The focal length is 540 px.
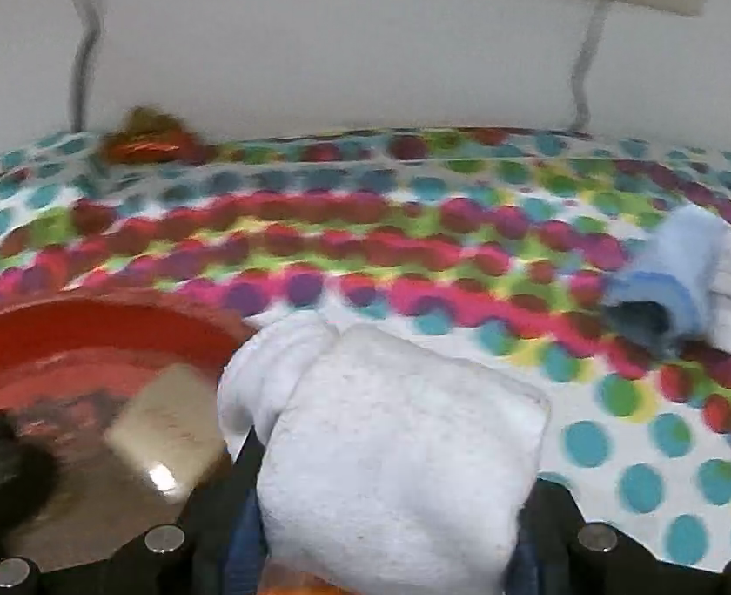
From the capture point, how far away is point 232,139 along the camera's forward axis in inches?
15.28

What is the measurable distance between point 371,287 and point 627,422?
15.0 cm

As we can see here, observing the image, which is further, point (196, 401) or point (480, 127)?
point (480, 127)

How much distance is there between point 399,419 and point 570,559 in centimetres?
4.0

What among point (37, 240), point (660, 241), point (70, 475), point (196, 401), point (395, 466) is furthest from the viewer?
point (37, 240)

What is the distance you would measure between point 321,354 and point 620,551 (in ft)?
0.22

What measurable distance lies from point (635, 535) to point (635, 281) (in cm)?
12.1

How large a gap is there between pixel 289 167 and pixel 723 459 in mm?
317

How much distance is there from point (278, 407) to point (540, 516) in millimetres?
54

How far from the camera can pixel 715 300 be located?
23.1 centimetres

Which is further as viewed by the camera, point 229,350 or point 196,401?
point 229,350

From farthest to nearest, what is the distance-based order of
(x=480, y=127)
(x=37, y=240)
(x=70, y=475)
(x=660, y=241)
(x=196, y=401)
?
(x=480, y=127) → (x=37, y=240) → (x=660, y=241) → (x=70, y=475) → (x=196, y=401)

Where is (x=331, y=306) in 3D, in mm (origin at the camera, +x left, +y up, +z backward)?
(18, -5, -279)

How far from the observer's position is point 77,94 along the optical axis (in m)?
0.35

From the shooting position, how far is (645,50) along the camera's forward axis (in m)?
0.31

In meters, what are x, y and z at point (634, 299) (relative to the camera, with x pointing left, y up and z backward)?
(-0.130, -0.001, -0.236)

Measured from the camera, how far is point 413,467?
0.298ft

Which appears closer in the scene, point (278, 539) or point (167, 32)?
point (278, 539)

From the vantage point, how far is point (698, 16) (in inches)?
11.22

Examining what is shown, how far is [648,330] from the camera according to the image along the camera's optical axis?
0.26 metres

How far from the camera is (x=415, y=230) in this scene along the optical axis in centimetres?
31.4

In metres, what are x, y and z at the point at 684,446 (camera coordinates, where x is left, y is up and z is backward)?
(-0.154, -0.072, -0.219)

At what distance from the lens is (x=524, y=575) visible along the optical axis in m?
0.08
